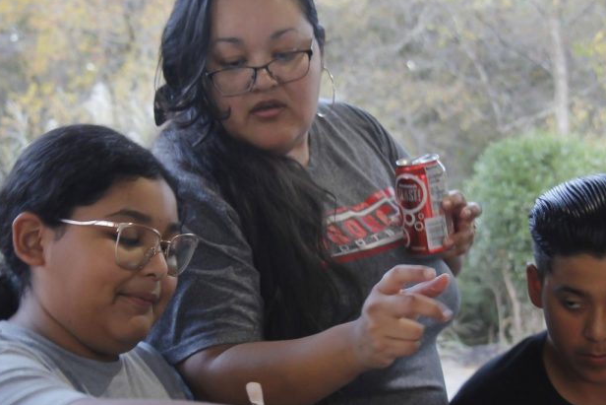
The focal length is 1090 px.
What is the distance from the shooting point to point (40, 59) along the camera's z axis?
25.4ft

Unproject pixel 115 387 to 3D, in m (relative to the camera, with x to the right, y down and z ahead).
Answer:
(-0.26, 0.26, 1.51)

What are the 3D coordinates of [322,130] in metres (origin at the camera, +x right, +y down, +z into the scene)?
(0.04, -0.13, 2.02)

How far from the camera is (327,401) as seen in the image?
180 cm

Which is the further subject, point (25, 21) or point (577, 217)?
point (25, 21)

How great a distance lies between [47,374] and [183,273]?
40 cm

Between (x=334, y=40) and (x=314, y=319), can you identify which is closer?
(x=314, y=319)

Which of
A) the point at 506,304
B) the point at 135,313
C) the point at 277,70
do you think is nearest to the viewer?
the point at 135,313

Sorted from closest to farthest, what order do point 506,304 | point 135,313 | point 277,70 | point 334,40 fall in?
point 135,313
point 277,70
point 506,304
point 334,40

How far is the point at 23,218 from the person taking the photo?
148 cm

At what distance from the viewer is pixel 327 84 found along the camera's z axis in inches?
295

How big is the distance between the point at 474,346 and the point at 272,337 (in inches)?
222

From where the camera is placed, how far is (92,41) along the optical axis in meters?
7.80

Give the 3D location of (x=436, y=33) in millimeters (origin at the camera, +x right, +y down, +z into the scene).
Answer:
(1020, -1282, 8393)

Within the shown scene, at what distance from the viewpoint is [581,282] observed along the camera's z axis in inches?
71.9

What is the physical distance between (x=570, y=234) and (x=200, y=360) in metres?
0.67

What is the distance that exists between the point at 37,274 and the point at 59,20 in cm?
658

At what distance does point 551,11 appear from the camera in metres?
8.05

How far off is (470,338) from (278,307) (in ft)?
18.7

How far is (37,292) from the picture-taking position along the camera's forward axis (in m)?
1.50

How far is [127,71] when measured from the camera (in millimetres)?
7396

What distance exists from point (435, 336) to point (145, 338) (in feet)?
2.01

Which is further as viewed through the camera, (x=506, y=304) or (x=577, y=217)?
(x=506, y=304)
